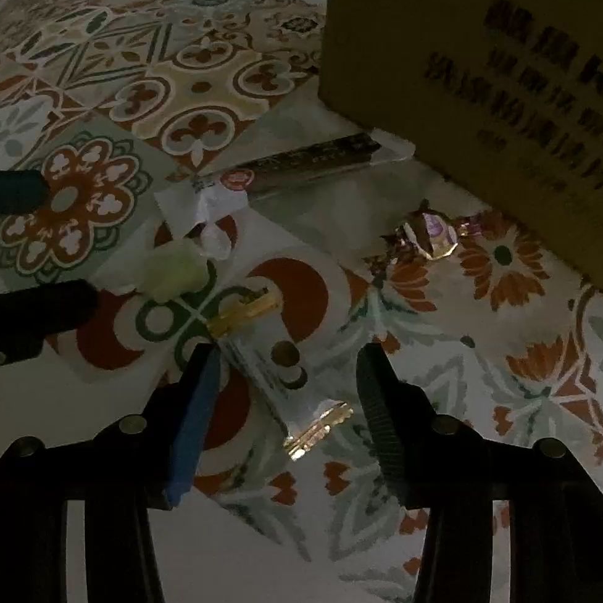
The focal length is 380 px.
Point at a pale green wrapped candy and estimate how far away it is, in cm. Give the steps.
Position in the image: (174, 271)
Opposite edges: (161, 245), (180, 296)
Size in pixels = √((180 - 161)² + (296 - 245)²) = 54 px
True size ≈ 2.0 cm
Distance = focal length · true size / size in pixels = 380 · 2.0 / 54 = 14.1 cm
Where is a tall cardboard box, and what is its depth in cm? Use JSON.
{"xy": [529, 41], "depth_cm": 9.5}
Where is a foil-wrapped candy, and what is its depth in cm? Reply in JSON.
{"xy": [430, 234], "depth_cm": 13.8}
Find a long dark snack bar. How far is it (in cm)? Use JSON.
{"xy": [313, 165], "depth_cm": 15.4}
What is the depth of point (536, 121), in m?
0.12
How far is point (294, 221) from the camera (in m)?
0.16
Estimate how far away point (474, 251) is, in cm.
15.5
